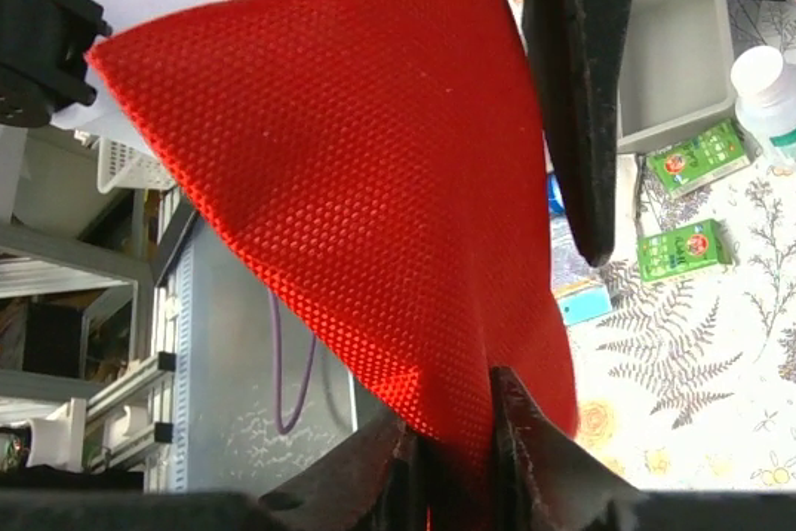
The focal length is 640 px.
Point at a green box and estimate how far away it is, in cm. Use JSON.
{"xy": [684, 249], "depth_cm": 45.3}
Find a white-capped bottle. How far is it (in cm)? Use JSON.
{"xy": [780, 111], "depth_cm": 37.3}
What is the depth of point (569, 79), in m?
0.137
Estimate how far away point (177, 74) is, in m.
0.081
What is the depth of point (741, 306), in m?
0.435
